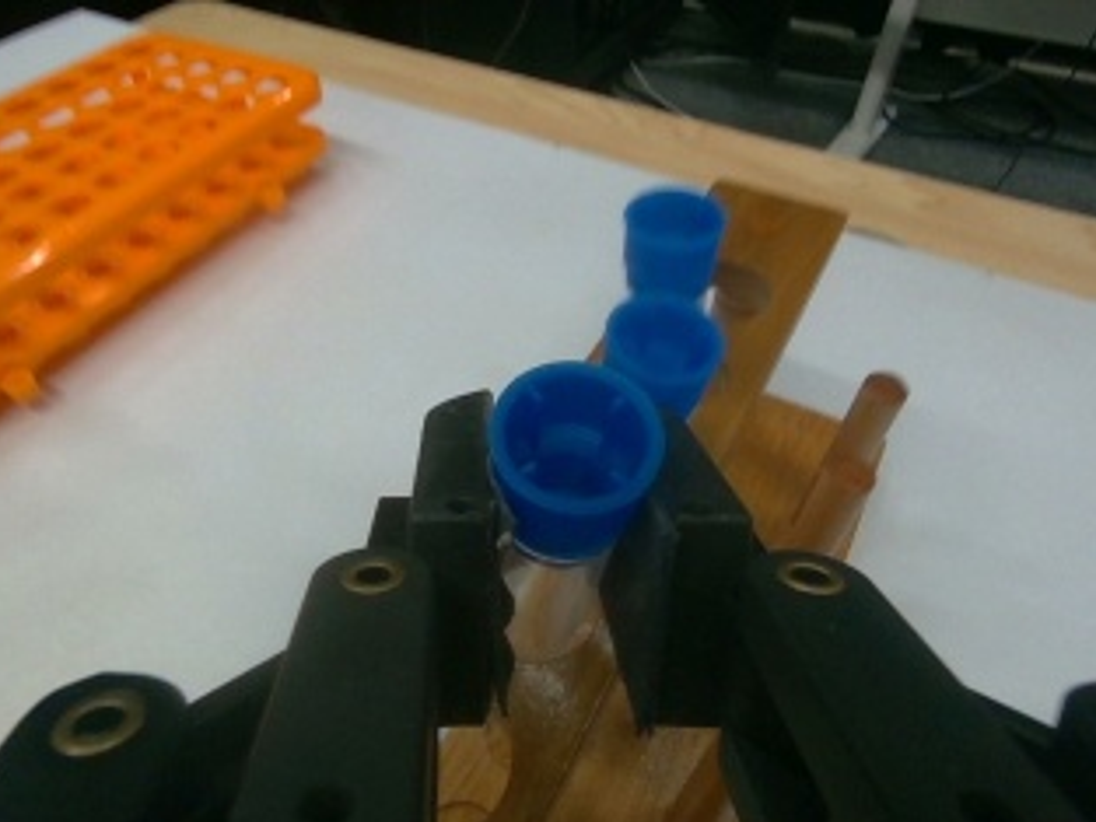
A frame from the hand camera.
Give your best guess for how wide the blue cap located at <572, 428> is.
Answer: Roughly 1.8 centimetres
